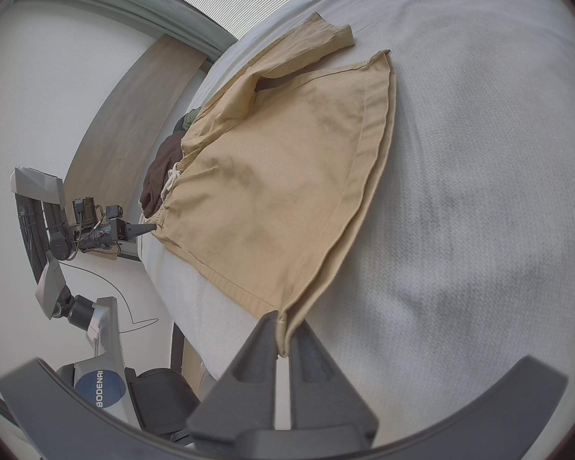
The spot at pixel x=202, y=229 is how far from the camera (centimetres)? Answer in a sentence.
The distance from the camera to the spot at pixel x=202, y=229 comes out to 21.4 cm.

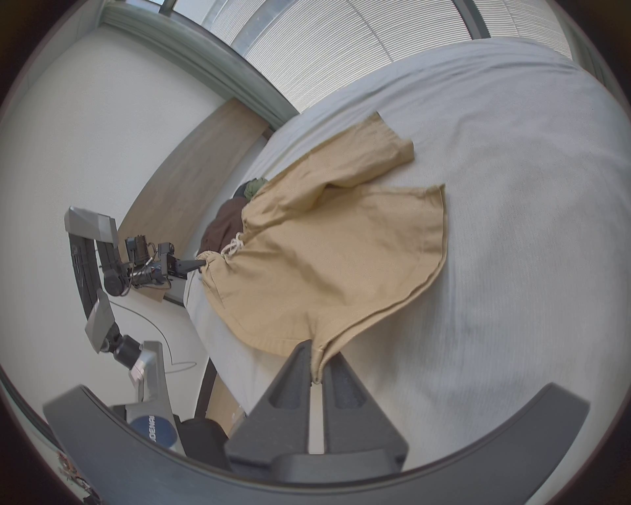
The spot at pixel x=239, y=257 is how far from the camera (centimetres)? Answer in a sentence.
The distance from the camera to the spot at pixel x=239, y=257 comes out to 36.1 cm.

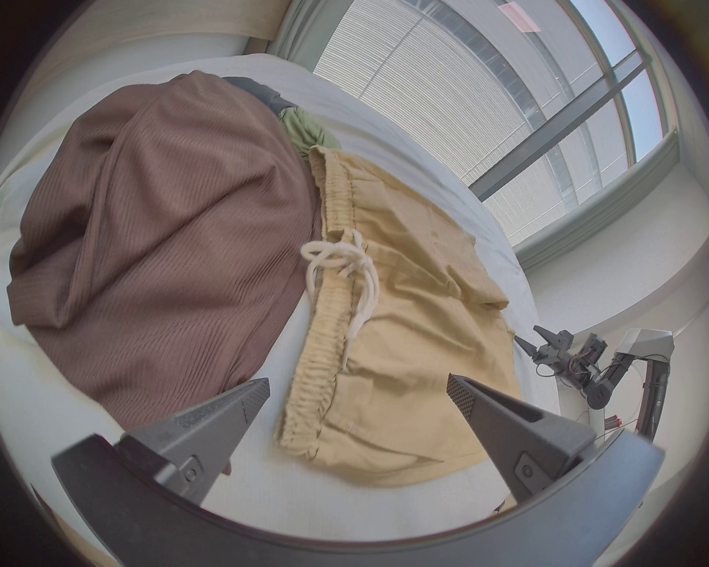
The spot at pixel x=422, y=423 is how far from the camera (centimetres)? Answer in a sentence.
The distance from the camera to the spot at pixel x=422, y=423 comes out to 16.1 cm.

